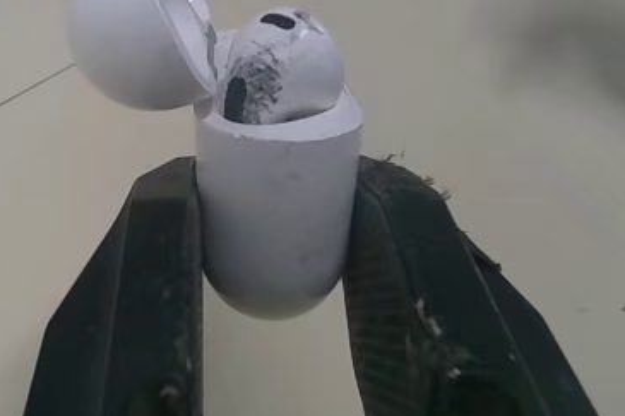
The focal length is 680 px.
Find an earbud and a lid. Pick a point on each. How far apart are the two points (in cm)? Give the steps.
Earbud: at (285, 71), depth ≈ 7.4 cm
Lid: at (142, 38), depth ≈ 7.2 cm
Offset across the image ≈ 1.6 cm
Depth offset = 7.4 - 7.2 = 0.2 cm
Total distance = √(offset across the image² + depth offset²) = √(1.6² + 0.2²) = 1.6 cm
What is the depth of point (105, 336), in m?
0.06
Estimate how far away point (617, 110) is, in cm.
27.3
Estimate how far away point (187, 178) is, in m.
0.08
